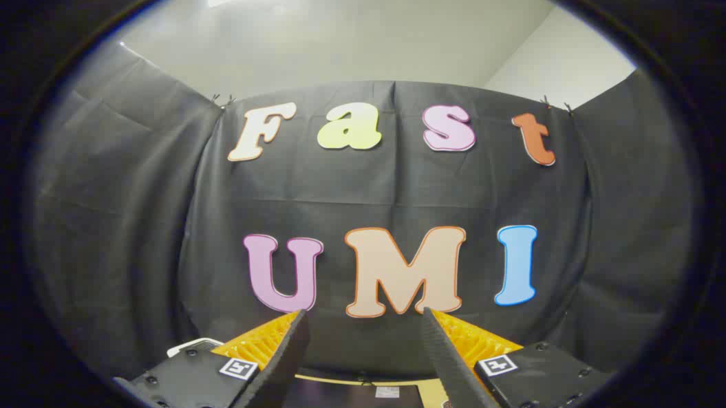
Query: I want to know how far the spot at <484, 277> is from the camera.
Result: 0.611 m
Query: I want to know how far the spot at <229, 260> is from the camera.
Result: 0.687 m
Query: I want to know how far the spot at <312, 96> is from the camera.
Result: 0.867 m
Query: I want to know how far the spot at <193, 217> is from the camera.
Result: 0.720 m
Query: I want to know how far the spot at <263, 117> is from the camera.
Result: 0.854 m
Query: I want to know how far the spot at <217, 327> is from the camera.
Result: 0.606 m
Query: What's the distance from my viewpoint to the spot at <374, 100>?
Result: 0.830 m
